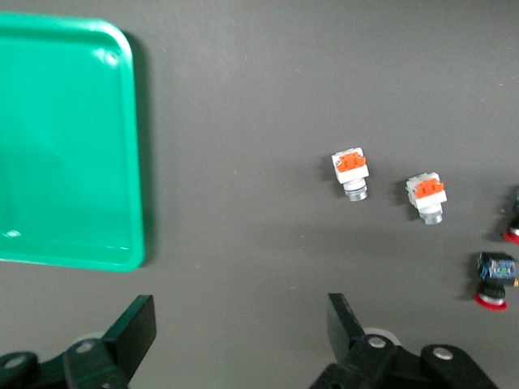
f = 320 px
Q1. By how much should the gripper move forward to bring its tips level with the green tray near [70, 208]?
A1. 11.9 in

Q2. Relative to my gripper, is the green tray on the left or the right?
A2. Left

